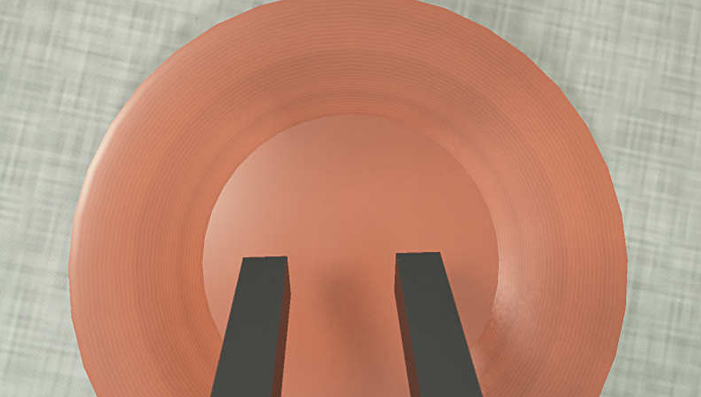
Pixel (24,128) — depth? Round it. Tell me briefly.
Answer: Close to 19 cm.
Pixel (357,325) to the plate at (341,190), how far? Round it. Tell me briefly.
Answer: Estimated: 5 cm.
Is pixel (345,176) in excess of 8 cm from the lens? (yes/no)
Answer: yes
What depth does the camera see pixel (513,331) at? Round it. Tell me briefly.
Answer: Estimated at 19 cm.
Estimate the distance from the camera to the plate at (341,190). Round it. Tell me briefly.
Answer: The camera is 19 cm from the plate at (341,190).
From where this photo was taken, how far away is pixel (357,325)? Round it. Tell me briefly.
Answer: Roughly 19 cm.
Camera distance of pixel (555,73)? Round it. Tell me briefly.
Answer: It's about 20 cm away.
